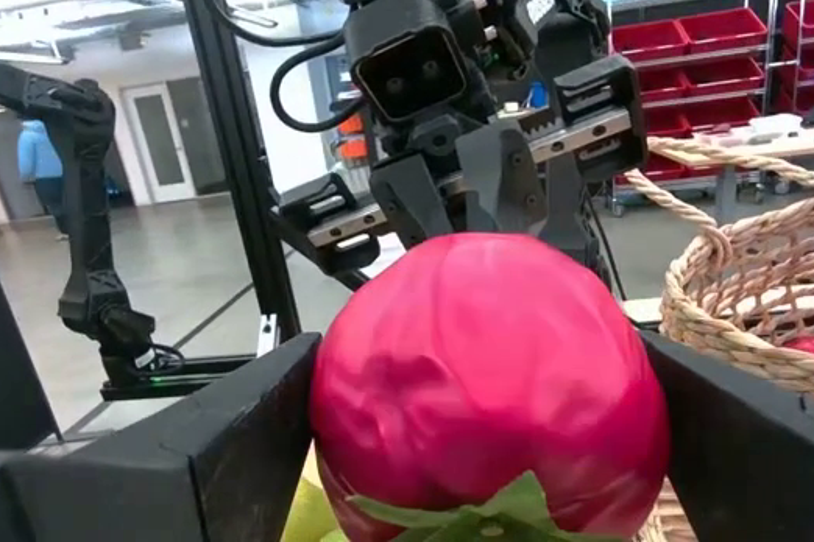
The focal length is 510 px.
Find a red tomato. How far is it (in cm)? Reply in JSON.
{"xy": [485, 387], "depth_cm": 7.6}
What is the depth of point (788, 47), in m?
3.631
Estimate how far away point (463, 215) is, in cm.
25.5
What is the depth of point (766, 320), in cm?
42.5
